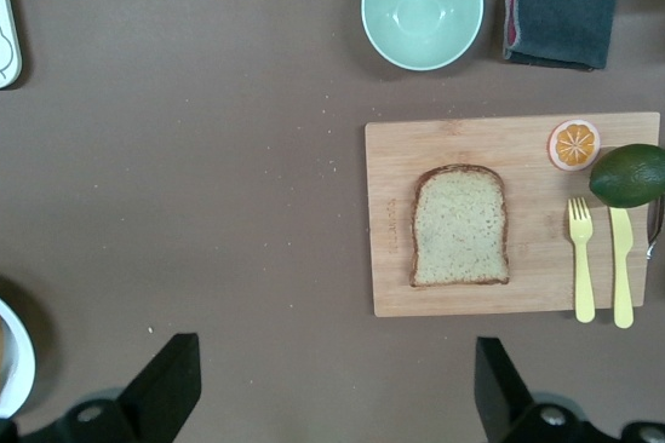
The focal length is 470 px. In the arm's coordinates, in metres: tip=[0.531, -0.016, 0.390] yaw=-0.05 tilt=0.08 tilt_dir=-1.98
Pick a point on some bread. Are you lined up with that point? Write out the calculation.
Bread: at (459, 211)
Where the gripper would land: (369, 165)
Error right in the picture ≈ 0.103 m
Error up in the picture ≈ -0.052 m
Picture right, in the arm's axes = (cos(yaw), sin(yaw)) = (cos(-0.05), sin(-0.05)) = (0.999, -0.050)
Picture up, in the arm's axes = (-sin(yaw), cos(yaw)) = (0.050, 0.999)
Move = error right × picture right + error up × picture up = 0.103 × (0.999, -0.050) + (-0.052) × (0.050, 0.999) = (0.100, -0.057) m
Target = tip + move = (0.531, -0.016) + (0.100, -0.057) = (0.631, -0.073) m
Length of the move = √(0.100² + (-0.057)²) = 0.115 m
Lined up (within 0.02 m)? 0.115 ≥ 0.02, so no
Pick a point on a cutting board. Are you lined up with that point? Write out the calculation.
Cutting board: at (503, 144)
Where the gripper would land: (369, 165)
Error right in the picture ≈ 0.151 m
Error up in the picture ≈ 0.024 m
Picture right, in the arm's axes = (cos(yaw), sin(yaw)) = (cos(-0.05), sin(-0.05)) = (0.999, -0.050)
Picture up, in the arm's axes = (-sin(yaw), cos(yaw)) = (0.050, 0.999)
Move = error right × picture right + error up × picture up = 0.151 × (0.999, -0.050) + 0.024 × (0.050, 0.999) = (0.152, 0.016) m
Target = tip + move = (0.531, -0.016) + (0.152, 0.016) = (0.683, 0.000) m
Length of the move = √(0.152² + 0.016²) = 0.153 m
Lined up (within 0.02 m)? 0.153 ≥ 0.02, so no
